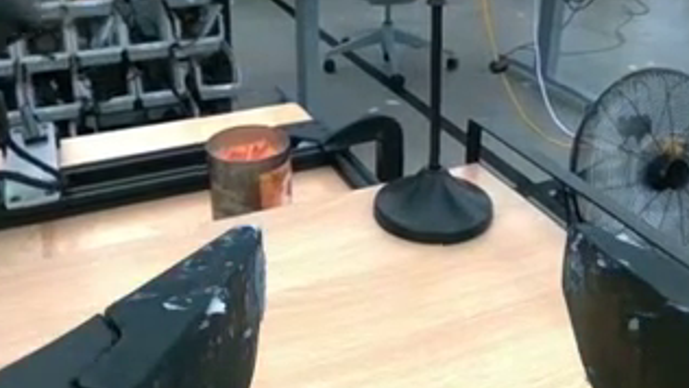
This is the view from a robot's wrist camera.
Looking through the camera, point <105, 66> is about 2.229 m away.
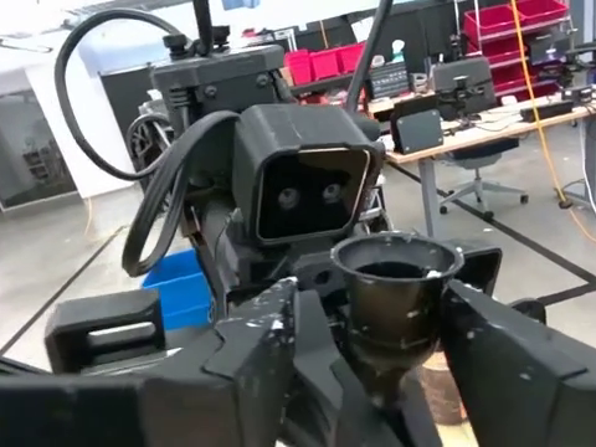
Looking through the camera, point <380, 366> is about 0.106 m away.
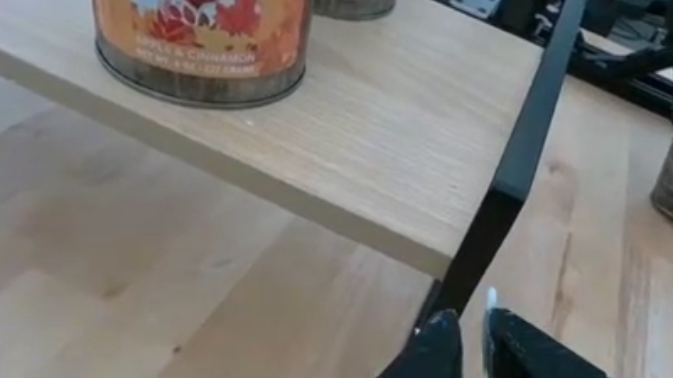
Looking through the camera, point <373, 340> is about 0.313 m away.
